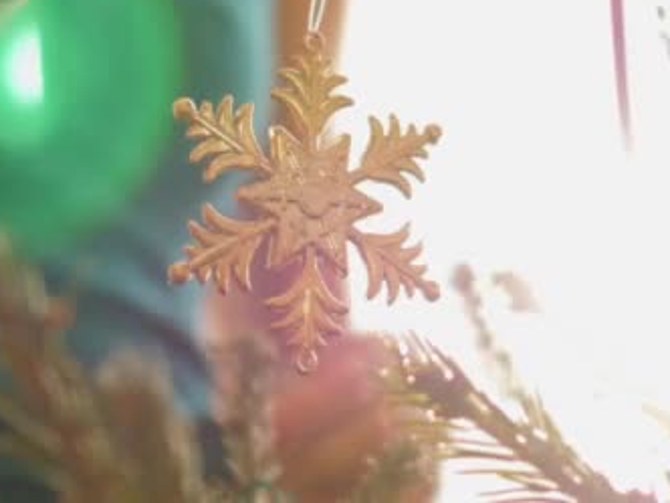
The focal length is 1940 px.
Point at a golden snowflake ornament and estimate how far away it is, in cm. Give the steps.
Position in the image: (303, 203)
Edge pixels: (283, 69), (315, 364)
Size in the image = √((315 - 283)² + (364 - 69)²) = 297 px
Physical size ≈ 7.8 cm
Depth = focal length × physical size / size in the image = 1940 × 7.8 / 297 = 50.9 cm
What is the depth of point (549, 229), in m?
0.589
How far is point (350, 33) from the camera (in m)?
0.749
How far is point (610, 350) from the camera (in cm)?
48.3
